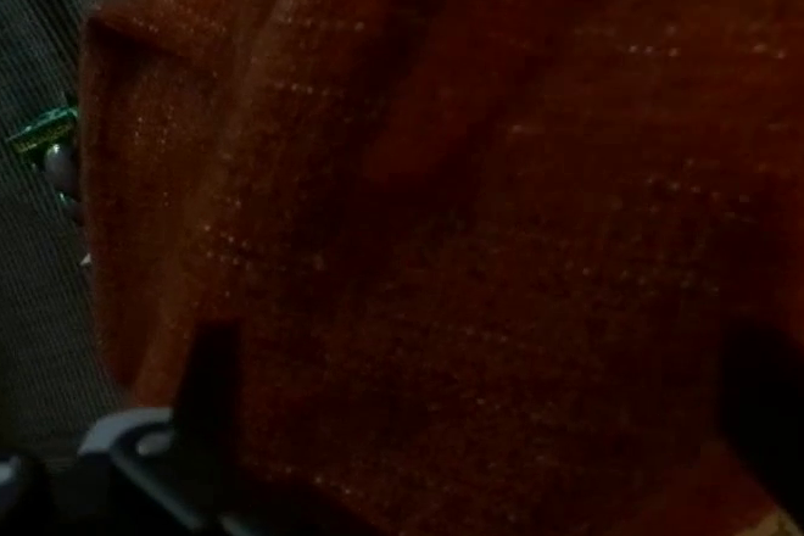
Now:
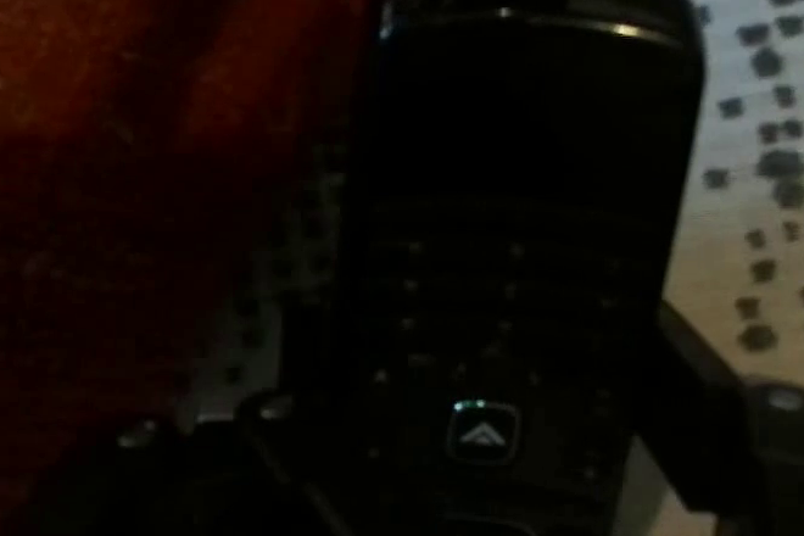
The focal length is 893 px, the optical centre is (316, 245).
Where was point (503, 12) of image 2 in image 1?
out of view
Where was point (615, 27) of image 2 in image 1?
out of view
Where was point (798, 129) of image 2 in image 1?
out of view
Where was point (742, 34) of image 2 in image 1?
out of view
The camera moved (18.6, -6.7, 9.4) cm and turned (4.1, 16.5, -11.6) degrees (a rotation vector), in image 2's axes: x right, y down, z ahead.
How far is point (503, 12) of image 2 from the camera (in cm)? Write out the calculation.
Same point in image 1: out of view, so can't triangulate
Estimated depth ≈ 13.8 cm
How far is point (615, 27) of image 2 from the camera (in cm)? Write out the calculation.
Same point in image 1: out of view, so can't triangulate
Estimated depth ≈ 13.9 cm
